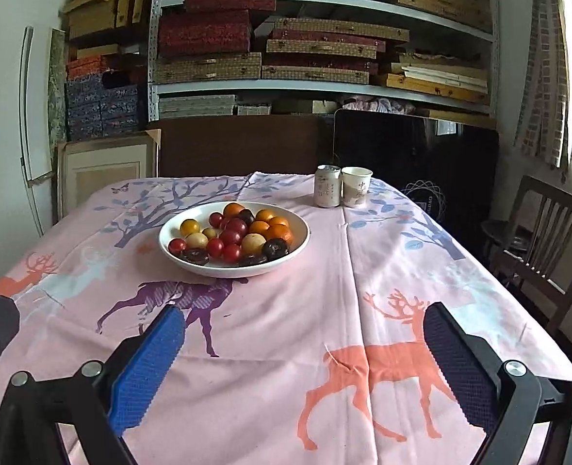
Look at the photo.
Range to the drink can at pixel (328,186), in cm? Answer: The range from the camera to the drink can at pixel (328,186) is 67.4 centimeters.
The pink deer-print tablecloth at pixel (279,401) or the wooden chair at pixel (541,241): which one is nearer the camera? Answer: Between the pink deer-print tablecloth at pixel (279,401) and the wooden chair at pixel (541,241), the one more in the foreground is the pink deer-print tablecloth.
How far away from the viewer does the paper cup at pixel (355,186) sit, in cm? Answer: Relative to the camera, the paper cup at pixel (355,186) sits at a depth of 66.5 centimeters.
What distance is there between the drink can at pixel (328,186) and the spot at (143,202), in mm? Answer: The vector from the drink can at pixel (328,186) to the spot at (143,202) has a length of 462 millimeters.
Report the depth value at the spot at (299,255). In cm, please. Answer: The spot at (299,255) sits 50.1 centimeters from the camera.
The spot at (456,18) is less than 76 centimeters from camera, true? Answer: No.
